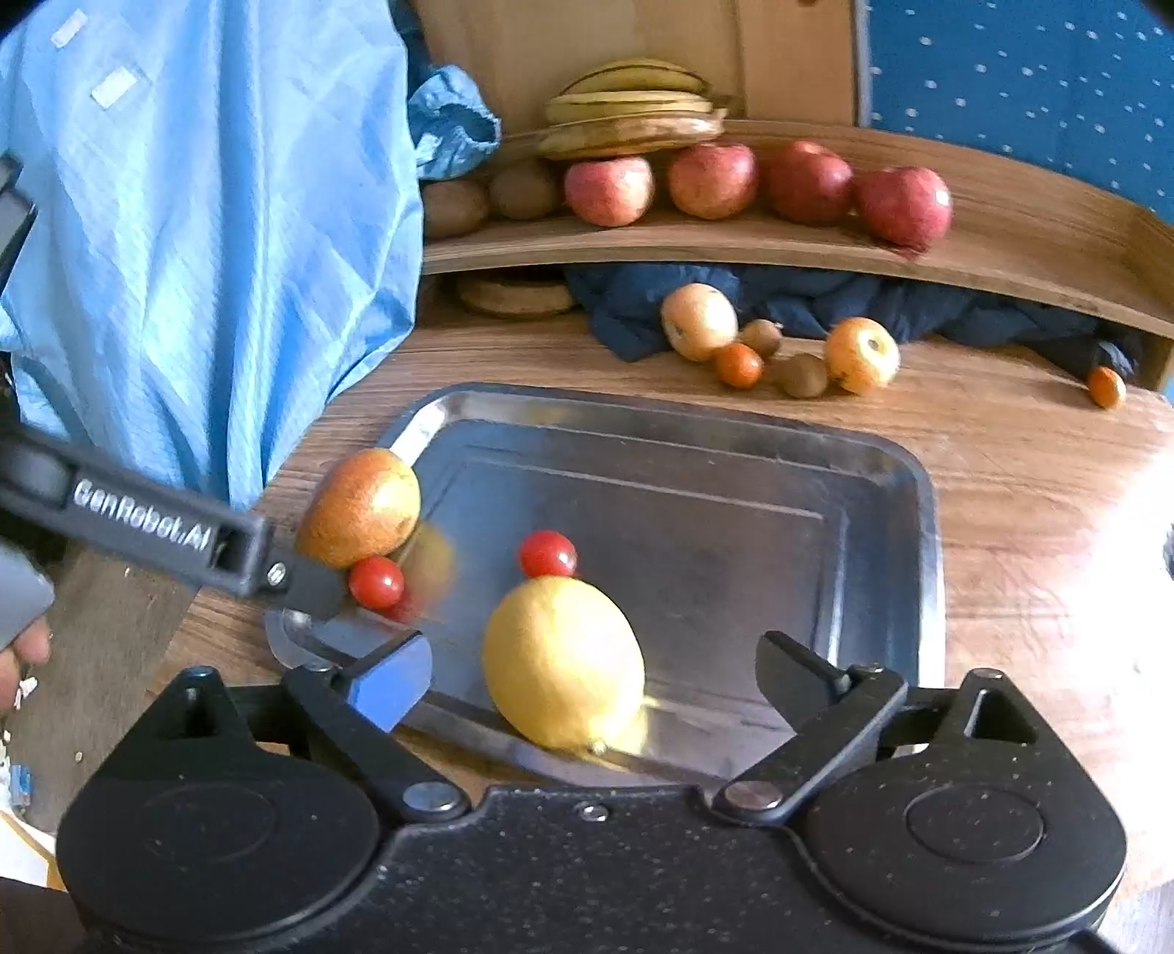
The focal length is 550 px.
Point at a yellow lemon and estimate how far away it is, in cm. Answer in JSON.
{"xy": [564, 661], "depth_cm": 16.6}
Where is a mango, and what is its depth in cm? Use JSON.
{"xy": [360, 507], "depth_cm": 23.7}
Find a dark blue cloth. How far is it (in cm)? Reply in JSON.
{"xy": [806, 301], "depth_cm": 34.9}
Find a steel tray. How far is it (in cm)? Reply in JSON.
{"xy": [733, 470], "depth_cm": 28.0}
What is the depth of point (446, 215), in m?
0.381
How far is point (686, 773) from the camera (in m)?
0.182
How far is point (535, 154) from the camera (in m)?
0.376
